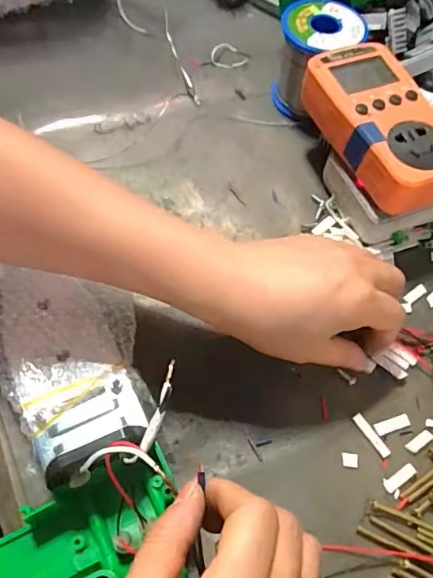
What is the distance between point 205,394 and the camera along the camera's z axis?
29.5 centimetres

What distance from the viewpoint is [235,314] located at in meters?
0.250

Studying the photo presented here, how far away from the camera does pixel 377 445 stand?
0.928ft

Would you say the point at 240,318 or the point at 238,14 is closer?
the point at 240,318

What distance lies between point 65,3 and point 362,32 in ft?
0.892

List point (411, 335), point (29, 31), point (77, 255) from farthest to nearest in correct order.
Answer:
point (29, 31) → point (411, 335) → point (77, 255)

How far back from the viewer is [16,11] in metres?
0.467

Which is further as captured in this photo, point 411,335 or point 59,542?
point 411,335

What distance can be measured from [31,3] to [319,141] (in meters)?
0.289

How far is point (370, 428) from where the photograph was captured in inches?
11.31

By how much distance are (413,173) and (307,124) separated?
12.7 centimetres

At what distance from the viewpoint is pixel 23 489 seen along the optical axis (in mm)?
265

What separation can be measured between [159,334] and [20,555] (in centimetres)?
14.6

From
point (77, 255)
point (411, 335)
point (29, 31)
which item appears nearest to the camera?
point (77, 255)

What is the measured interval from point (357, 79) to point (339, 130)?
0.043 metres

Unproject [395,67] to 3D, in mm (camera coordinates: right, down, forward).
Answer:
(128, -155, 356)

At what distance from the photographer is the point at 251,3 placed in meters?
0.502

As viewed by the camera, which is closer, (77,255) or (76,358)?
(77,255)

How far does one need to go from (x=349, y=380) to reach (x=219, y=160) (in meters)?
0.203

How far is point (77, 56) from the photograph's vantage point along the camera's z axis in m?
0.447

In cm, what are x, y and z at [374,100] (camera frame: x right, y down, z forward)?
(10.7, -12.4, 33.4)

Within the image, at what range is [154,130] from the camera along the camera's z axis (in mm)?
405

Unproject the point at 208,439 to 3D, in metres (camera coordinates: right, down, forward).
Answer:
(-0.005, 0.091, 0.284)
